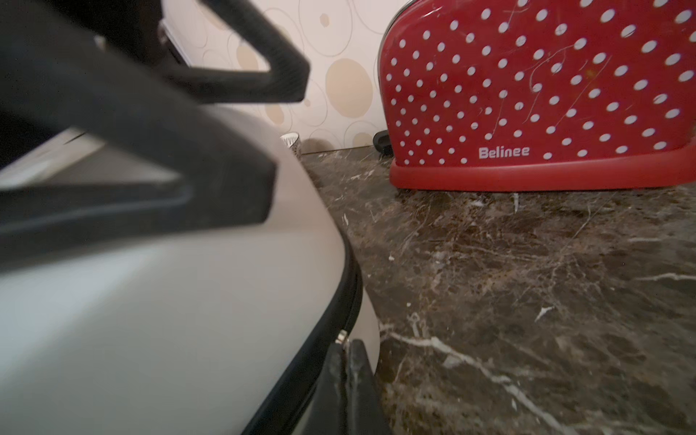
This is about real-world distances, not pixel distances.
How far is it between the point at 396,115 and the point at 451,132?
6.5 centimetres

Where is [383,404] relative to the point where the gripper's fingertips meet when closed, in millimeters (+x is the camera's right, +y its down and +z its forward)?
(27, 82, 89)

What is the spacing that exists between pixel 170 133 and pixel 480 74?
25.4cm

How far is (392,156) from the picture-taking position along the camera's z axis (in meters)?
0.431

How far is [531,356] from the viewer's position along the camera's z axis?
0.559 feet

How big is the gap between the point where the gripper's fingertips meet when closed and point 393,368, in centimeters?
12.8

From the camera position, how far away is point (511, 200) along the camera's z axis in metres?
0.267

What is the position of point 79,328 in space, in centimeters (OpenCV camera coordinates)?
(-6.1, 2.4, 5.5)

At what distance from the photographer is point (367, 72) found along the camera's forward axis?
17.62 inches

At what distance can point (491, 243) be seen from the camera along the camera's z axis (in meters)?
0.241

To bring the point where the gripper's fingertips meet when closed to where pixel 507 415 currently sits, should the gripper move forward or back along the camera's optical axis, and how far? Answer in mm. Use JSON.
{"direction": "forward", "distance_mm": 60}

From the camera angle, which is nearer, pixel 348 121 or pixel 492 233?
pixel 492 233

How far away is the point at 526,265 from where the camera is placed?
0.703 ft

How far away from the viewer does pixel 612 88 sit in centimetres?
18.3

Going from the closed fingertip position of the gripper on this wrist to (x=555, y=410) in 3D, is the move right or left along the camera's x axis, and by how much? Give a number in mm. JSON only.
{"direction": "right", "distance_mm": 127}

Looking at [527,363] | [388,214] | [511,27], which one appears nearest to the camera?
[527,363]

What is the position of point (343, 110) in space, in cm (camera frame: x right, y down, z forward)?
(-0.6, -20.9, 51.7)

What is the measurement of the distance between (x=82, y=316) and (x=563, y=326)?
0.828 ft

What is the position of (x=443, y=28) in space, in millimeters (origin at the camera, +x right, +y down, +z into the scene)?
(85, -153, 213)

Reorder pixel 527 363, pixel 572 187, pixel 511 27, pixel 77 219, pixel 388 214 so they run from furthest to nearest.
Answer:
pixel 388 214 > pixel 572 187 > pixel 511 27 > pixel 527 363 > pixel 77 219

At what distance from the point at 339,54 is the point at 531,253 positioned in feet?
1.390

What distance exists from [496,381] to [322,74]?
514 millimetres

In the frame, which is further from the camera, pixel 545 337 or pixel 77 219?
pixel 545 337

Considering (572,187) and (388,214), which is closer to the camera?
(572,187)

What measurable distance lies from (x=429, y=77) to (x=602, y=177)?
17.5 centimetres

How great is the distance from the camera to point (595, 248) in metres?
0.202

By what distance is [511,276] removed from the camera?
0.213 m
